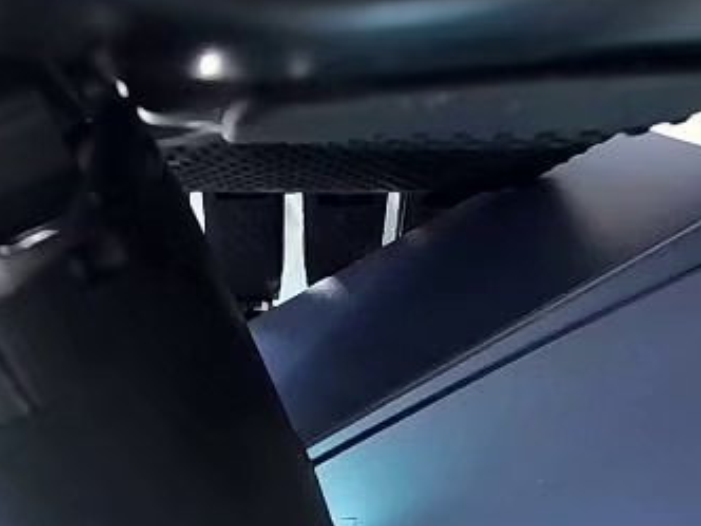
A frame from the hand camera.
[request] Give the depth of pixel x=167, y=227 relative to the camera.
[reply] 5.7cm.
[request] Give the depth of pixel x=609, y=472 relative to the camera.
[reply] 12.6cm.
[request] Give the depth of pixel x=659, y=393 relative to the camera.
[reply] 11.9cm.
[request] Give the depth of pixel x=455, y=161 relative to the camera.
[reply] 10.2cm.
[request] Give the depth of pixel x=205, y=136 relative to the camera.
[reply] 8.3cm.
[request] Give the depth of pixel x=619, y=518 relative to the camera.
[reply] 13.9cm.
